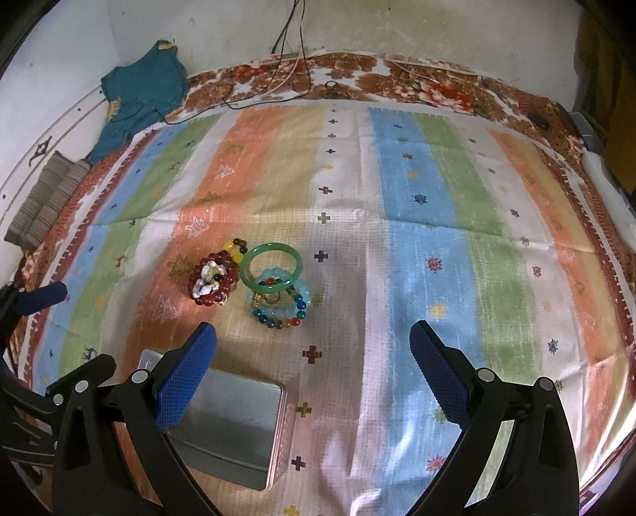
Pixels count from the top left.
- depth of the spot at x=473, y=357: 8.4 in
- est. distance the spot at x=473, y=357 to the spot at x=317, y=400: 6.8 in
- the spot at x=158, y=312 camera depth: 10.1 in
